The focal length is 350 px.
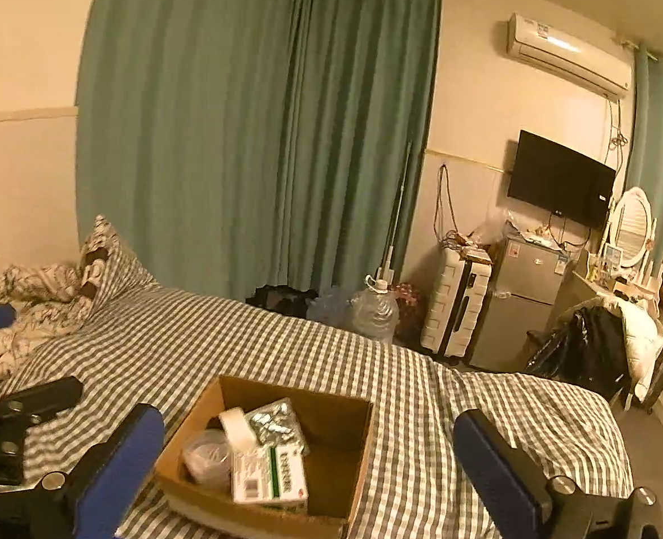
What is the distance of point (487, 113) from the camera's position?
1881 mm

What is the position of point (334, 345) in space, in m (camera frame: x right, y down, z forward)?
(0.006, 0.157, 0.714)

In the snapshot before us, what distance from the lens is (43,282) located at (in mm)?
601

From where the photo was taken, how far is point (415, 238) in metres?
2.23

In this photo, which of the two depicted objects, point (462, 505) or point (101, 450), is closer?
point (101, 450)

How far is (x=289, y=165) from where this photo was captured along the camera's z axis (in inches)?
89.35

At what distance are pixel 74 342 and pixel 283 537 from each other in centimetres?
54.0

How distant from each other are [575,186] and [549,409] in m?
1.84

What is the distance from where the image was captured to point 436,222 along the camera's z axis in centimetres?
215.7

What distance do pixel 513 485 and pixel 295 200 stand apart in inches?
93.98

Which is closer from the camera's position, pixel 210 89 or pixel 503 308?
pixel 210 89

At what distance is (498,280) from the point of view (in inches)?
68.82

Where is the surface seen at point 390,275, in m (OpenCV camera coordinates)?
(0.385, 0.035, 2.255)

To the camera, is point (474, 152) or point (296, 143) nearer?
point (474, 152)

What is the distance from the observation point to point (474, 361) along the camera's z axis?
74.38 inches

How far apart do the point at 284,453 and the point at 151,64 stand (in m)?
1.29

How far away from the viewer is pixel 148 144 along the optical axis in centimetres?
108.8

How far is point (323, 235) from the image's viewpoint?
2414mm

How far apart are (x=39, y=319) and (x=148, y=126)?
2.651 feet

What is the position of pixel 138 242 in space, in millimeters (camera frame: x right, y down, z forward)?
(-727, -118, 1178)

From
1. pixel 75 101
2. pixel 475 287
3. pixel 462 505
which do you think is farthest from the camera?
pixel 475 287

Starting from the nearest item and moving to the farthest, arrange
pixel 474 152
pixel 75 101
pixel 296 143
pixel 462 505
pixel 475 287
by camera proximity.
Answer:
1. pixel 462 505
2. pixel 75 101
3. pixel 475 287
4. pixel 474 152
5. pixel 296 143

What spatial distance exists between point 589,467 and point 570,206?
197.1 centimetres
